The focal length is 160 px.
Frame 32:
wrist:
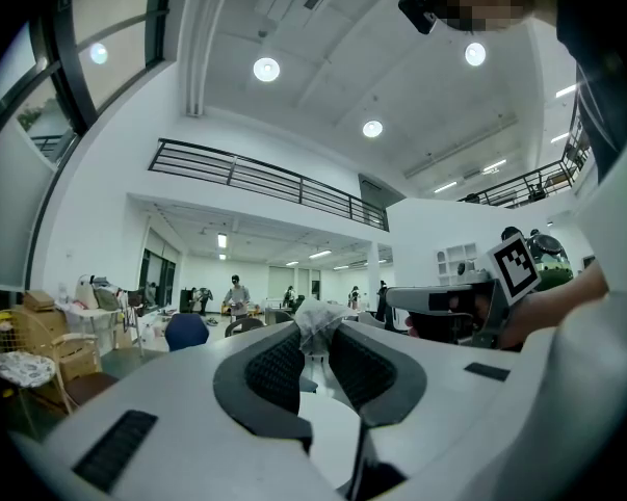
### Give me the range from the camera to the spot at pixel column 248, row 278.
9.20 m.

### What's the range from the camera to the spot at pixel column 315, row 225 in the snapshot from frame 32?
It's roughly 4.16 m from the lens.

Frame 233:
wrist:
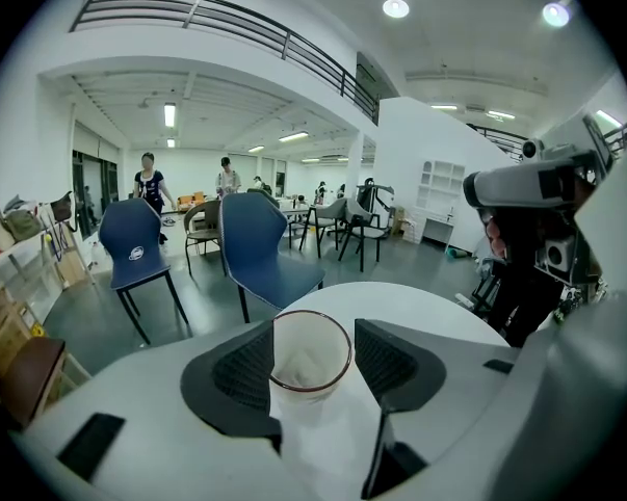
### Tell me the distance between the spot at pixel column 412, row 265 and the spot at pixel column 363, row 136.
They're about 4.09 m apart.

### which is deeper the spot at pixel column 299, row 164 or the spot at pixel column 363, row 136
The farther one is the spot at pixel column 299, row 164.

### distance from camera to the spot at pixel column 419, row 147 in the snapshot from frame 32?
That's 6.16 m.

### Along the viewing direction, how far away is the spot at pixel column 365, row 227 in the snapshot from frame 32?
The spot at pixel column 365, row 227 in the snapshot from frame 32 sits about 5.24 m away.

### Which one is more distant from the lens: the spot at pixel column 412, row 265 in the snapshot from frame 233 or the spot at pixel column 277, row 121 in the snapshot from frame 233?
Probably the spot at pixel column 277, row 121 in the snapshot from frame 233.

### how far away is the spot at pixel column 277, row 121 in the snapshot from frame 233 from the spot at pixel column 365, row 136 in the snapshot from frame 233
I'd say 2.84 m.

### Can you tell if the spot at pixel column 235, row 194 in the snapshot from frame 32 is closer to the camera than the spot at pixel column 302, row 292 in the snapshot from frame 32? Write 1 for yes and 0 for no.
1

